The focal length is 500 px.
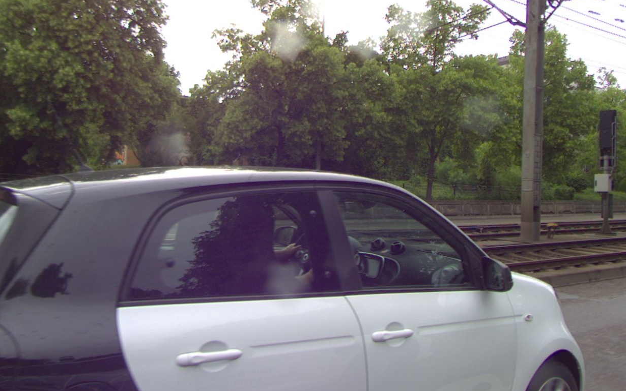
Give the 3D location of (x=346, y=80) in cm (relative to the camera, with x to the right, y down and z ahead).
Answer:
(149, -521, 2377)

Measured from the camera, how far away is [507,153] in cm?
3936

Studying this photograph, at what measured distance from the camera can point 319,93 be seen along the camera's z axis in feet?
74.1

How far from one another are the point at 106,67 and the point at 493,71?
21.1 metres

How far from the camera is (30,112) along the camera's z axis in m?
15.9

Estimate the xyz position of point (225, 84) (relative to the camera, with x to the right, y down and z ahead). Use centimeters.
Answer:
(-419, -511, 2342)

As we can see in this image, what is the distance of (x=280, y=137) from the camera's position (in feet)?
79.1

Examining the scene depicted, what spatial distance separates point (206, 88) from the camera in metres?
24.5

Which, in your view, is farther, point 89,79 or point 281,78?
point 281,78

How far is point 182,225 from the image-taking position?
3.03 meters

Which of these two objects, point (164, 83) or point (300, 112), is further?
point (300, 112)

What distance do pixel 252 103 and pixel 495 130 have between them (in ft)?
42.8

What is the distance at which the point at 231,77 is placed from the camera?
22.8 meters

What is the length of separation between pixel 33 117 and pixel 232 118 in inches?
308

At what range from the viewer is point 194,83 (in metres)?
24.7

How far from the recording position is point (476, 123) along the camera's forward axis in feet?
87.3

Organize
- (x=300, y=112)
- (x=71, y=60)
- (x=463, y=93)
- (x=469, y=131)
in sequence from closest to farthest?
(x=71, y=60)
(x=300, y=112)
(x=469, y=131)
(x=463, y=93)

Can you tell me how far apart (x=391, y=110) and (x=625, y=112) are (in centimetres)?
2085

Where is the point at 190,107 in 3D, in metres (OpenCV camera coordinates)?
(-6.34, -4.39, 25.14)

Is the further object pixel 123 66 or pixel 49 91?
pixel 123 66

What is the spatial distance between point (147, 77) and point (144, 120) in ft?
14.0

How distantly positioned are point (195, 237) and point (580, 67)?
36124 mm

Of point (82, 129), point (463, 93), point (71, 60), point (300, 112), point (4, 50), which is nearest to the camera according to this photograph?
point (4, 50)
